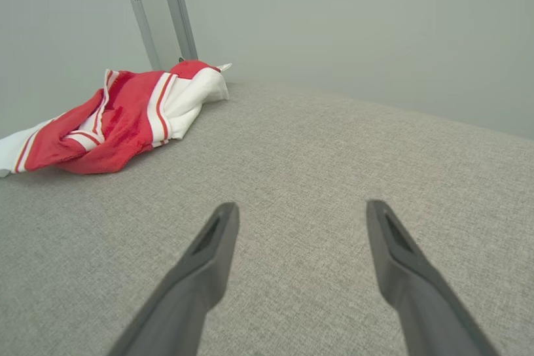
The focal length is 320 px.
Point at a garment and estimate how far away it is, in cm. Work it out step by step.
Pixel: (141, 112)
Endpoints: (2, 176), (216, 67)
Apparent size = √((216 - 2)² + (176 - 67)²) = 240 px
Physical size ≈ 25.8 cm
Distance from the camera = focal length × physical size / apparent size = 320 × 25.8 / 240 = 34.4 cm
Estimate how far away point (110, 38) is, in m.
0.819
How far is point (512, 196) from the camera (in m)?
0.236
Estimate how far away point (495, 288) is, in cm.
17.6
